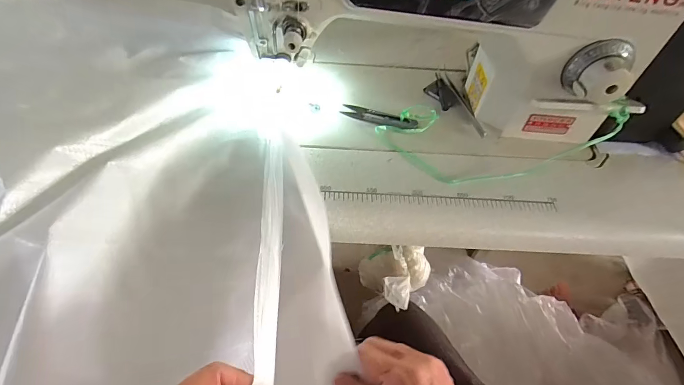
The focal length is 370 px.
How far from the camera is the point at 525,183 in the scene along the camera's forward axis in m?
0.400

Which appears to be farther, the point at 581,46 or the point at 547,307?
the point at 547,307

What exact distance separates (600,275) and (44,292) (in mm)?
1089

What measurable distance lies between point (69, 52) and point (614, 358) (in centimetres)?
104.3

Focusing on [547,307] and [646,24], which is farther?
[547,307]

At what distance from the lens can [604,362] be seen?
74.2 cm

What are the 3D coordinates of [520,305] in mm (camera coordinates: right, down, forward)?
(366, 231, 756)

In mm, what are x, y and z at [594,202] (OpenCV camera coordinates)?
(291, 11, 425)

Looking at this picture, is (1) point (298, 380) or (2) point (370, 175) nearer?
(1) point (298, 380)

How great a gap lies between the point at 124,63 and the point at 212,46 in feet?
0.354

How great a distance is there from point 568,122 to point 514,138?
0.190 ft

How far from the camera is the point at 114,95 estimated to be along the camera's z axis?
0.421m

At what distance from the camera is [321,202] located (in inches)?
14.83

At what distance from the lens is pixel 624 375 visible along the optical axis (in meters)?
0.714

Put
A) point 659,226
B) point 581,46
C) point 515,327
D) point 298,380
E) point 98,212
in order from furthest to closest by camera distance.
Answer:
point 515,327
point 659,226
point 581,46
point 98,212
point 298,380

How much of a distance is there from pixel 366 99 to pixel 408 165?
123mm

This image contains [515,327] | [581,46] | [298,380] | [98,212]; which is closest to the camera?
[298,380]

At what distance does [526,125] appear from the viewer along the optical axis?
17.25 inches

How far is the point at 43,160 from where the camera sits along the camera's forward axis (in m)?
0.336

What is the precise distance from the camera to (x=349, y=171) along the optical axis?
414 millimetres

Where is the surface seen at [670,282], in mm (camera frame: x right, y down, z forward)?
(471, 129, 529)

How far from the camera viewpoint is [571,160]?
17.03 inches

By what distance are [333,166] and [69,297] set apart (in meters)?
0.265
